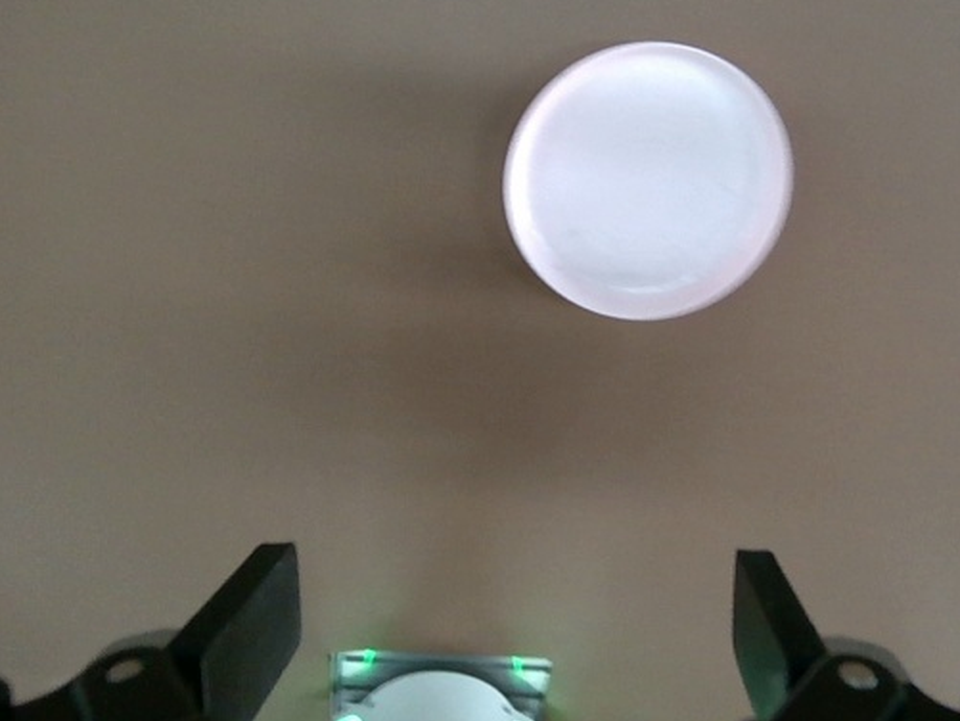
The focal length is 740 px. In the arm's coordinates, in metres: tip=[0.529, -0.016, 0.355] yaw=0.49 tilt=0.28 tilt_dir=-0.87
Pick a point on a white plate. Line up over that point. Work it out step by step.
White plate: pixel (650, 160)
Going straight down, the gripper lands at: (517, 189)
Offset right in the image ≈ 0.089 m
Offset up in the image ≈ 0.015 m
Image right, in the arm's axes = (cos(yaw), sin(yaw)) = (cos(0.49), sin(0.49)) = (0.882, 0.471)
Image up, in the arm's axes = (-sin(yaw), cos(yaw)) = (-0.471, 0.882)
Move = offset right * image right + offset up * image up = 0.089 * (0.882, 0.471) + 0.015 * (-0.471, 0.882) = (0.071, 0.055) m
Goal = tip + move = (0.529, -0.016) + (0.071, 0.055) = (0.600, 0.039) m
Distance to move = sqrt(0.071^2 + 0.055^2) = 0.090 m
Lined up before moving (within 0.02 m)? 0.090 >= 0.02, so no
